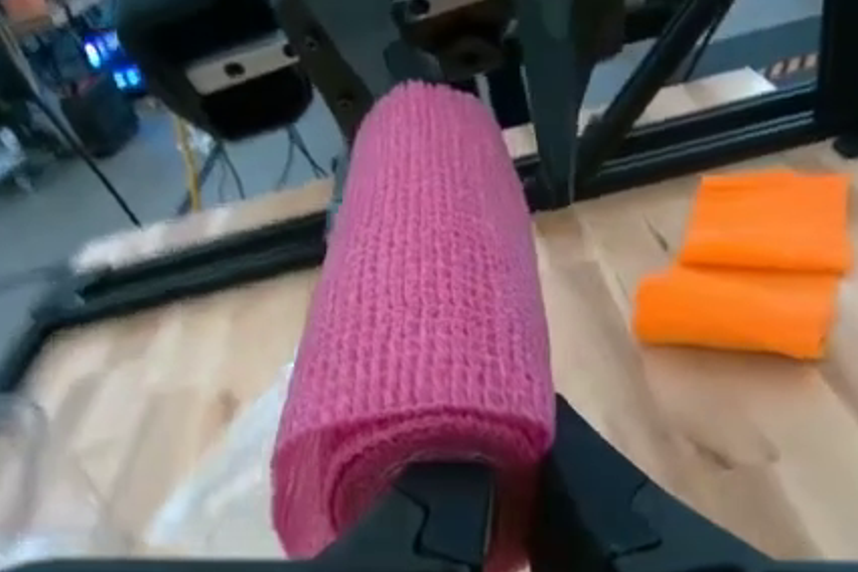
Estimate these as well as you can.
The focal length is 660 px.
Centering the claw on the pink roll means moving it one centimetre to the left and two centimetres up.
